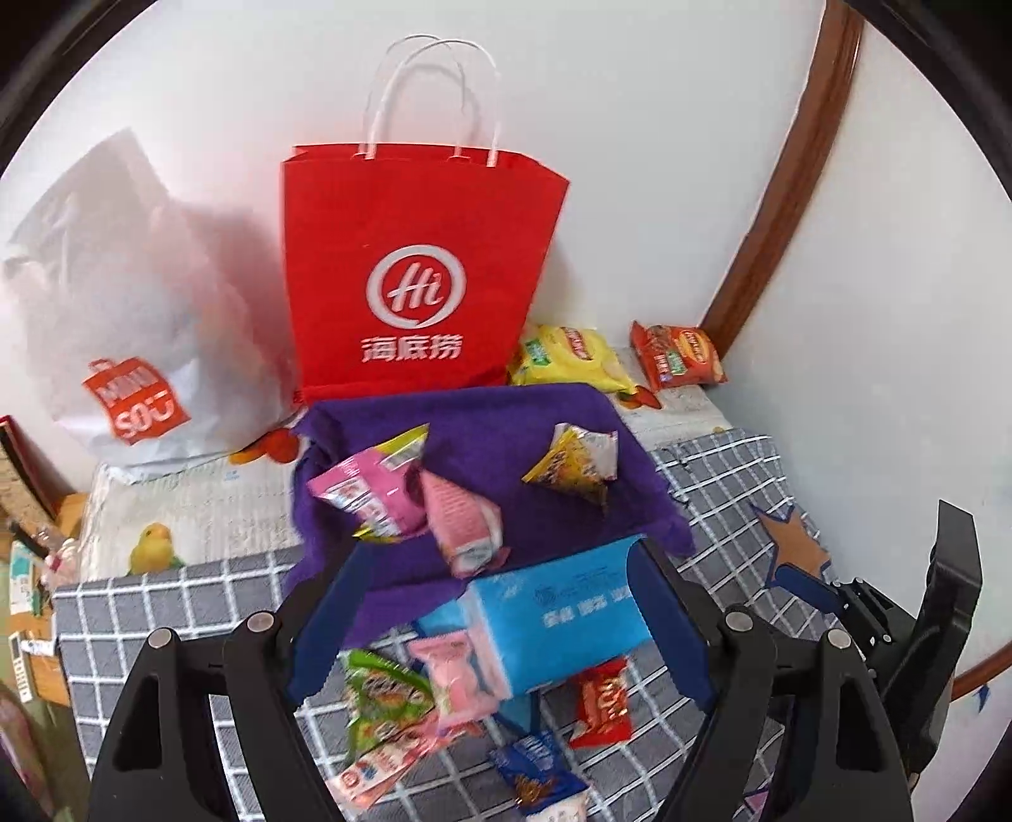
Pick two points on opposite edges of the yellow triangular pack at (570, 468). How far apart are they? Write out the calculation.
True size ≈ 5.4 cm
Opposite edges: (563, 492), (580, 440)
Apparent size = √((580 − 563)² + (492 − 440)²) = 55 px
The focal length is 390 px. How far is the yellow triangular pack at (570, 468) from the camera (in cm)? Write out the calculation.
Depth = focal length × true size ÷ apparent size = 390 × 5.4 ÷ 55 = 38.3 cm
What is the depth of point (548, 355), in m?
0.472
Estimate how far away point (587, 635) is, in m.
0.238
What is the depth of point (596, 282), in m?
0.511
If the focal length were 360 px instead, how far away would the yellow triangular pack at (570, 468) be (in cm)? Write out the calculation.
Depth = focal length × true size ÷ apparent size = 360 × 5.4 ÷ 55 = 35.3 cm
